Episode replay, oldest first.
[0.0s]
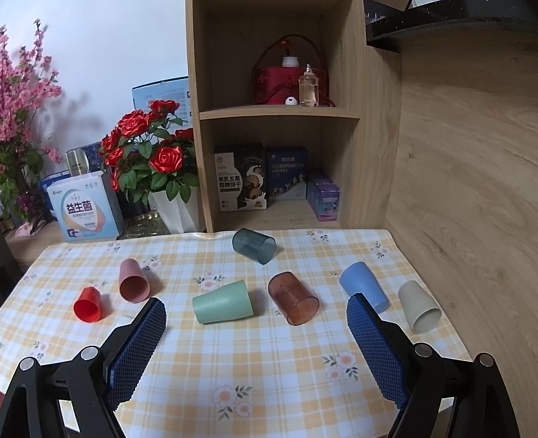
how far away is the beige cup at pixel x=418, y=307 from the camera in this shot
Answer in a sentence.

The distance between the lens and the beige cup at pixel x=418, y=307 is 399 millimeters.

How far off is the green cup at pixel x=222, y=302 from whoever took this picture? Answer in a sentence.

The green cup at pixel x=222, y=302 lies at roughly 437 millimeters from the camera.

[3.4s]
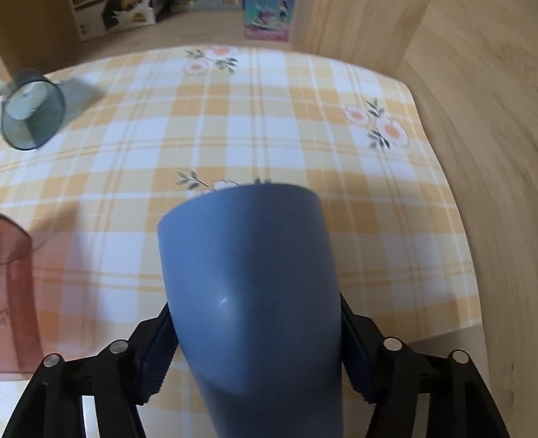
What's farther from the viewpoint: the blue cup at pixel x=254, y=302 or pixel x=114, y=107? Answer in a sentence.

As for the blue cup at pixel x=254, y=302 and pixel x=114, y=107, the farther away is pixel x=114, y=107.

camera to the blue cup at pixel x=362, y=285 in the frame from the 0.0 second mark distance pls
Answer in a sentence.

The blue cup at pixel x=362, y=285 in the frame from the 0.0 second mark has a depth from the camera of 471 millimeters.

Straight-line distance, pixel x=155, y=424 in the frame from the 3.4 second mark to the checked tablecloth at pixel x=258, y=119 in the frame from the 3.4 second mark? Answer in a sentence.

A straight line from pixel x=155, y=424 in the frame from the 3.4 second mark to the checked tablecloth at pixel x=258, y=119 in the frame from the 3.4 second mark would be 226 millimeters long.

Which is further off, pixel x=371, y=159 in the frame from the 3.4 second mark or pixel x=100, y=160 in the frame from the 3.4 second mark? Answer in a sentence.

Given pixel x=371, y=159 in the frame from the 3.4 second mark and pixel x=100, y=160 in the frame from the 3.4 second mark, the farther one from the lens is pixel x=371, y=159 in the frame from the 3.4 second mark.

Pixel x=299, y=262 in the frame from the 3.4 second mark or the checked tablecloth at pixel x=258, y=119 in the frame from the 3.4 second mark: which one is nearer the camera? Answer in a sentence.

Between pixel x=299, y=262 in the frame from the 3.4 second mark and the checked tablecloth at pixel x=258, y=119 in the frame from the 3.4 second mark, the one more in the foreground is pixel x=299, y=262 in the frame from the 3.4 second mark.

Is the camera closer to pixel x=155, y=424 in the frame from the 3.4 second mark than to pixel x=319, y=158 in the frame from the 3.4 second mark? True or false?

true

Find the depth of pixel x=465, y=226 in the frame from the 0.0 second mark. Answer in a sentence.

The depth of pixel x=465, y=226 in the frame from the 0.0 second mark is 400 millimeters.

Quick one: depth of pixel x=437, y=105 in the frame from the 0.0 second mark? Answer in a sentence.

The photo places pixel x=437, y=105 in the frame from the 0.0 second mark at a depth of 436 millimeters.

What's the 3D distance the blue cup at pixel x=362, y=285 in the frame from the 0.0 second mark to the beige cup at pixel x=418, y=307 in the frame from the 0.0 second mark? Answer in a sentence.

The direct distance between the blue cup at pixel x=362, y=285 in the frame from the 0.0 second mark and the beige cup at pixel x=418, y=307 in the frame from the 0.0 second mark works out to 127 millimeters.

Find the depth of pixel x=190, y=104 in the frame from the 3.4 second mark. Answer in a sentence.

The distance between the lens and pixel x=190, y=104 in the frame from the 3.4 second mark is 196 millimeters.

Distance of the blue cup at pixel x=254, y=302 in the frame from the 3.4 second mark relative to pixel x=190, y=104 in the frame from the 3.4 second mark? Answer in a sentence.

Measured point to point, pixel x=190, y=104 in the frame from the 3.4 second mark and the blue cup at pixel x=254, y=302 in the frame from the 3.4 second mark are 189 millimeters apart.

